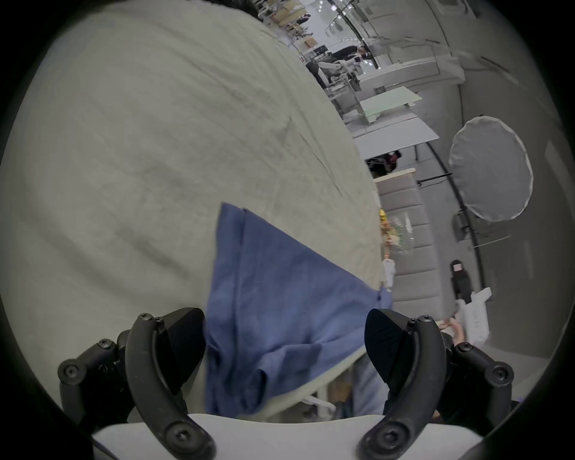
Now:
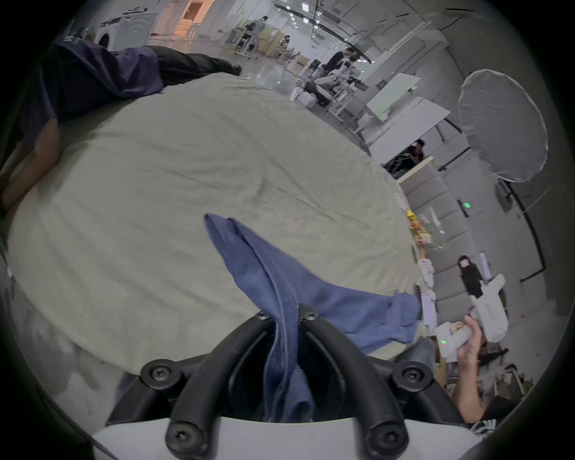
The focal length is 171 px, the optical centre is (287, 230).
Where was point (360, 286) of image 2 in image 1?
[355, 274]
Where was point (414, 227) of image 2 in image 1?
[385, 227]
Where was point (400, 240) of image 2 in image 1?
[375, 236]
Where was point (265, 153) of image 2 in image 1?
[289, 95]
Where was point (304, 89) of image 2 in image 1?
[306, 66]
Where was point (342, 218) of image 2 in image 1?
[346, 196]
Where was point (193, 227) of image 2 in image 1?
[195, 132]
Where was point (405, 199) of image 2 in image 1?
[378, 198]
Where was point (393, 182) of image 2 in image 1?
[372, 179]
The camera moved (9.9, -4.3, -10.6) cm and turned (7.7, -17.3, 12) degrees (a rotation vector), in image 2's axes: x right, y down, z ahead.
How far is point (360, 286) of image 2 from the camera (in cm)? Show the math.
In image 1: (355, 274)
Lens distortion: too large to triangulate
Depth by eye ≈ 40.1 cm
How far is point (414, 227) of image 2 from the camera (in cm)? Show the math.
In image 1: (385, 227)
Lens distortion: too large to triangulate
Depth by eye ≈ 81.5 cm
